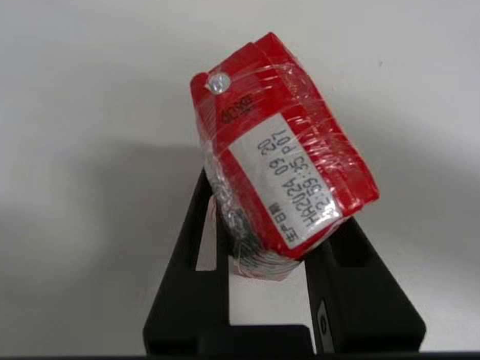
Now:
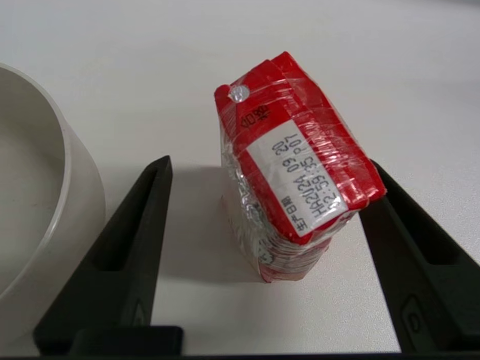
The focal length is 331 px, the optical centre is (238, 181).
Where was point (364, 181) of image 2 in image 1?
on the gripper
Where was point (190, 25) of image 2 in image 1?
out of view
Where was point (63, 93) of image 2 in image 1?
out of view
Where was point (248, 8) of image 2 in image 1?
out of view
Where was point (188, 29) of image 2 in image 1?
out of view
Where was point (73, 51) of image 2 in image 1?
out of view
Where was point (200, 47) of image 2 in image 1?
out of view
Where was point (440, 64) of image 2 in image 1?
out of view
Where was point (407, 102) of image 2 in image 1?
out of view
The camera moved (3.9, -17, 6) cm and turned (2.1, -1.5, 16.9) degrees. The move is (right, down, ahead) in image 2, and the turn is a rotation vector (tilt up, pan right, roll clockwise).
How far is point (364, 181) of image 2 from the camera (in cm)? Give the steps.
Match in image 1: it moves with the camera, so can't triangulate
Estimated depth ≈ 7.6 cm
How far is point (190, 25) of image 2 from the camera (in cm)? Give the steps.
Match in image 1: out of view, so can't triangulate
Estimated depth ≈ 21.5 cm
